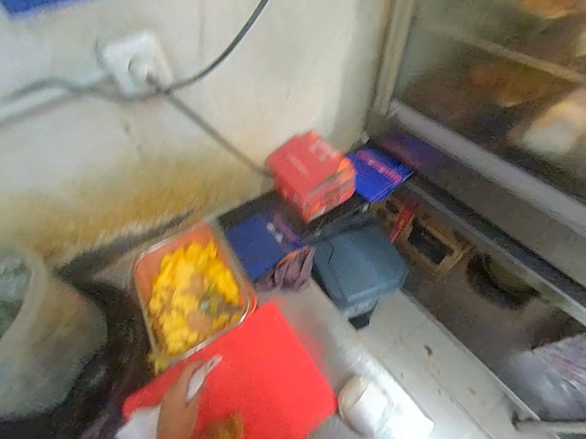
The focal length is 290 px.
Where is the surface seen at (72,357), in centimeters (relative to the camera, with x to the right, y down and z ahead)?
(-38.8, 24.3, 50.1)

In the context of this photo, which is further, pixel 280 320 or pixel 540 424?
pixel 540 424

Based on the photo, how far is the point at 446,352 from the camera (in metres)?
1.217

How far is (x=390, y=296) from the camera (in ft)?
4.145

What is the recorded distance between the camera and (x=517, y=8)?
25.85 inches

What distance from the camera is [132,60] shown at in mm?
424

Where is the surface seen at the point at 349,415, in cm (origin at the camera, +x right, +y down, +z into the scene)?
(9.8, 33.7, 49.1)

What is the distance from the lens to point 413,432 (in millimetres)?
507

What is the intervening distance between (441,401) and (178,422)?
115.1cm

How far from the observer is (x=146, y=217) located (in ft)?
2.225

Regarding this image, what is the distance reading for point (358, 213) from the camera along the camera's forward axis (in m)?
1.005

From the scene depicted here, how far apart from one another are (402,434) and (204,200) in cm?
65.4

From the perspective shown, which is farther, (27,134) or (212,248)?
(212,248)

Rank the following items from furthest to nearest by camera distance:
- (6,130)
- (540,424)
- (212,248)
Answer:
(540,424)
(212,248)
(6,130)

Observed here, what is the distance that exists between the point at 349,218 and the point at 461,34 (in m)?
0.592

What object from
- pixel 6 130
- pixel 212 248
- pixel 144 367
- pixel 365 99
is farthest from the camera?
pixel 365 99

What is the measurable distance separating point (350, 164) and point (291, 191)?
0.173 metres

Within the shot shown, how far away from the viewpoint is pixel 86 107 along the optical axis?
1.524ft

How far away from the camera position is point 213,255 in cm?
71.5

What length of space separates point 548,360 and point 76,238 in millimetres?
1548

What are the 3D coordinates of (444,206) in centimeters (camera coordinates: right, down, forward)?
(56.9, -4.9, 106.9)

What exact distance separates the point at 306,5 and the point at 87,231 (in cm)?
64.7

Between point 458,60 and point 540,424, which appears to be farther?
point 540,424
